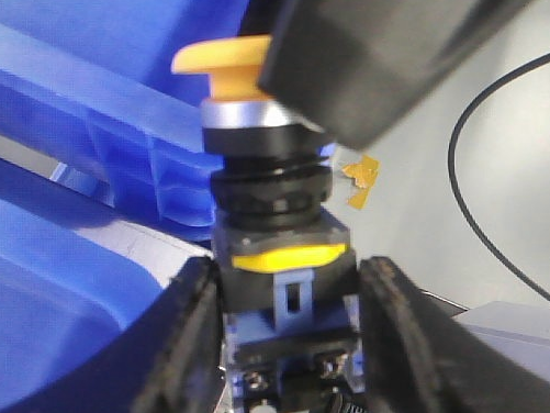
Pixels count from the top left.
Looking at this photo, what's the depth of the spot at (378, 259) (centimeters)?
11.2 centimeters
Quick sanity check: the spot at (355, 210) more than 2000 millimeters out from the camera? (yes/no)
no
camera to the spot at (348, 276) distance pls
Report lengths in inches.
4.5 inches
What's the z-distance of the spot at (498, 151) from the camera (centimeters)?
134.6 centimeters
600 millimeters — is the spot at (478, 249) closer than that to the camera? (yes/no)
no
